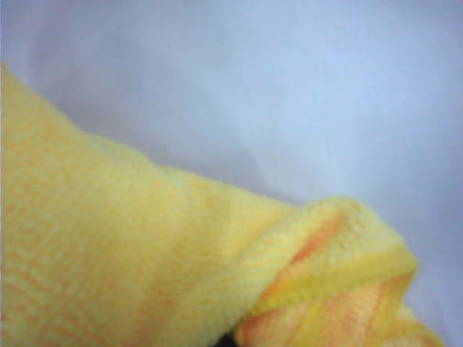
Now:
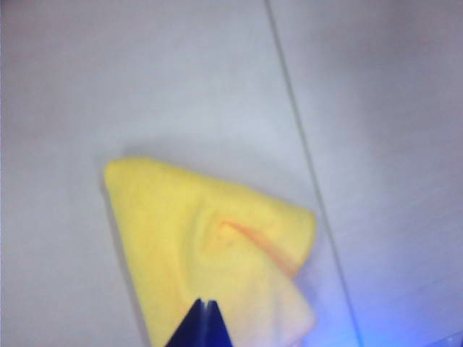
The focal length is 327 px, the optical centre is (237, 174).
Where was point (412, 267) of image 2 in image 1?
out of view
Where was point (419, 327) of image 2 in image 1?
out of view
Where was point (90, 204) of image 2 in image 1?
out of view
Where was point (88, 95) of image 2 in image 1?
out of view
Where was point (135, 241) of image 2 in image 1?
out of view
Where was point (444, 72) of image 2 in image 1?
out of view
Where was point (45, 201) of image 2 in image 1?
out of view
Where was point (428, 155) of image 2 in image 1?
out of view
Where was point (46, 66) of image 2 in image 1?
out of view
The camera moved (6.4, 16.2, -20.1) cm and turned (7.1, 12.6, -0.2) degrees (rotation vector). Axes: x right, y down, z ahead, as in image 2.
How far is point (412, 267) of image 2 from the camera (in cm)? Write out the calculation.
In image 1: out of view, so can't triangulate
Estimated depth ≈ 30.6 cm
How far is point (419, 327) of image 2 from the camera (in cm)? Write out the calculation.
In image 1: out of view, so can't triangulate
Estimated depth ≈ 29.9 cm
